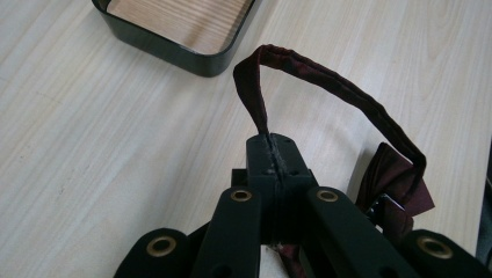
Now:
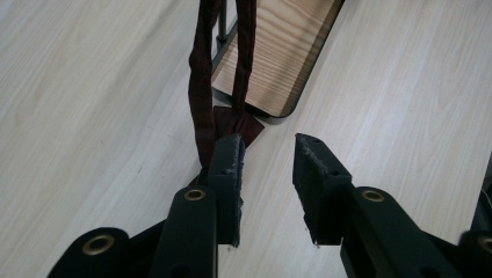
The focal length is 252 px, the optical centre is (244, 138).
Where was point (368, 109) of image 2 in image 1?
[340, 58]
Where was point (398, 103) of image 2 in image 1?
[378, 52]
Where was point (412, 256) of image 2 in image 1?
on the gripper
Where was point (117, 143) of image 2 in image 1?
out of view
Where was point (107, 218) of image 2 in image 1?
out of view
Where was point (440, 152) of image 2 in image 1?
[434, 114]
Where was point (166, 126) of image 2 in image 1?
[34, 78]
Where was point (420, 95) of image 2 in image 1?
[405, 43]
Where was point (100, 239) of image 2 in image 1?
on the gripper
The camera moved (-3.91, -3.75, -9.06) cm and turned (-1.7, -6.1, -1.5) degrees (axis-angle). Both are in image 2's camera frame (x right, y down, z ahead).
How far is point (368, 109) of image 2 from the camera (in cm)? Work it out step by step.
In image 1: (340, 58)
Lens distortion: small
Without the rotation = (340, 58) rotated by (1.7, 6.1, 1.5) degrees = (376, 49)
Shift in y = 49 − 109 = -60 px
Pixels from centre = 49 − 138 = -89 px
Depth = (focal length × move down − pixels from centre × move ahead) / shift = (252 × (-3.75) − (-89) × (-9.06)) / (-60) = (-945 − 806.34) / (-60) = -1751.34 / (-60) = 29.2 cm
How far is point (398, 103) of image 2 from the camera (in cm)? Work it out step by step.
In image 1: (378, 52)
Lens distortion: small
Without the rotation = (378, 52) rotated by (1.7, 6.1, 1.5) degrees = (419, 42)
Shift in y = 42 − 103 = -61 px
Pixels from centre = 42 − 138 = -96 px
Depth = (focal length × move down − pixels from centre × move ahead) / shift = (252 × (-3.75) − (-96) × (-9.06)) / (-61) = (-945 − 869.76) / (-61) = -1814.76 / (-61) = 29.8 cm
